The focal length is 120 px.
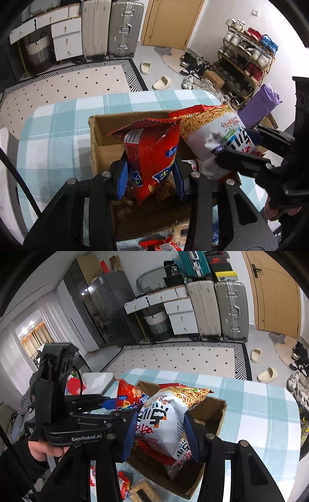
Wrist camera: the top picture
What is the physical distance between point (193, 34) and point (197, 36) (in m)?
0.107

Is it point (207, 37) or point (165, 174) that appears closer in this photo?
point (165, 174)

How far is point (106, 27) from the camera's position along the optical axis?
1.081m

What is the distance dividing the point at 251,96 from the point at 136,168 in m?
1.878

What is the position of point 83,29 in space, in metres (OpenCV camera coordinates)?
(-0.849, -1.152, 0.971)

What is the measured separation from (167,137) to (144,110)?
0.273 meters

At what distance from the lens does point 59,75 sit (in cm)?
114.8

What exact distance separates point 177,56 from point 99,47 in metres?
1.425

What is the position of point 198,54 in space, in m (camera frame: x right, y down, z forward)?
(1.034, -1.455, 2.143)

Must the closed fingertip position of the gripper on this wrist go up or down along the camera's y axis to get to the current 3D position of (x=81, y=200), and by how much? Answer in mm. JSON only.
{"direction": "down", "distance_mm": 19}

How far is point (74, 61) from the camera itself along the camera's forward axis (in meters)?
1.328

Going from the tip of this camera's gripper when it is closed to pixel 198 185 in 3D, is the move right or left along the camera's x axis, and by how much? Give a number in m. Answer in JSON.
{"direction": "right", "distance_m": 0.033}

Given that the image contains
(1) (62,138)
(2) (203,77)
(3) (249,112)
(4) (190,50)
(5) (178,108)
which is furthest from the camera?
(4) (190,50)

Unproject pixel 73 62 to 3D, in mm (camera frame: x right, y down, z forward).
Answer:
(-1155, -864, 1320)

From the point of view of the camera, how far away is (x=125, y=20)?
3.476ft

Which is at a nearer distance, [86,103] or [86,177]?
[86,177]

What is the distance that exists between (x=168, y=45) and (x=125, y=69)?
1412 mm

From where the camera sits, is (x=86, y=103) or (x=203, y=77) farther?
(x=203, y=77)

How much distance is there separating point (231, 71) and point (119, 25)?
1732 millimetres

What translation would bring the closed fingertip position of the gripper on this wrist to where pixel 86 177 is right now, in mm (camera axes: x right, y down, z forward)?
(-147, 93, 87)

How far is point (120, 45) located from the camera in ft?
4.488

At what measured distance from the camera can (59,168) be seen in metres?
0.207

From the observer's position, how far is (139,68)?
146.1 cm

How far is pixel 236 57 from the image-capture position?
1.256 meters

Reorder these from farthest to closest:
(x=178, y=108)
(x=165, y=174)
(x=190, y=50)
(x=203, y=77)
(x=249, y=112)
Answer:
(x=190, y=50) → (x=203, y=77) → (x=249, y=112) → (x=178, y=108) → (x=165, y=174)

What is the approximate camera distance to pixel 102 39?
1206 millimetres

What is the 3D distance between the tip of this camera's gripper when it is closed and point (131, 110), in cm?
24.0
